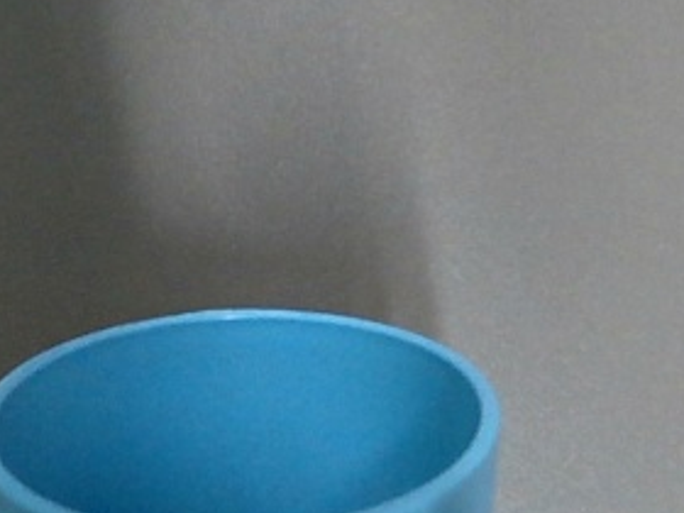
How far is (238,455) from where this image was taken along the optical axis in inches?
6.78

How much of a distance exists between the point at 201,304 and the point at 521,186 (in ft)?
0.210

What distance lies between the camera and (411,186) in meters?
0.177

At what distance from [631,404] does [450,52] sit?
0.078 meters

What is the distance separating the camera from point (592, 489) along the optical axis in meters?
0.191

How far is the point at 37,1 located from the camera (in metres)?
0.162

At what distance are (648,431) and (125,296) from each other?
0.349 feet

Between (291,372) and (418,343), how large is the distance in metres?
0.024

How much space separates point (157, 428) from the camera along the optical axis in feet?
0.548

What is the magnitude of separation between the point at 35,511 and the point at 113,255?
65 mm

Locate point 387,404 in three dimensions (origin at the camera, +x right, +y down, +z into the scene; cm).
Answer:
(0.8, 2.6, 16.5)

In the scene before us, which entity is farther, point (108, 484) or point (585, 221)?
point (585, 221)

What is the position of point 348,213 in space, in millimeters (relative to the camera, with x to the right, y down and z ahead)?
(1, -8, 175)

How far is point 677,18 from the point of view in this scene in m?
0.182

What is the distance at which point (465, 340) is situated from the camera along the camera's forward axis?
183mm

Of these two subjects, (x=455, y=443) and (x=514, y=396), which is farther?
(x=514, y=396)

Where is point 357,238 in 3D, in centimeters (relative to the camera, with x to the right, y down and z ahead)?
(0.3, -0.3, 17.6)

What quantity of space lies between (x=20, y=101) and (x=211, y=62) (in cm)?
3.4

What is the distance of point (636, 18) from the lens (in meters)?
0.180

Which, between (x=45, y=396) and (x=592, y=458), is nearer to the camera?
(x=45, y=396)

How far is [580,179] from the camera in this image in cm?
18.2
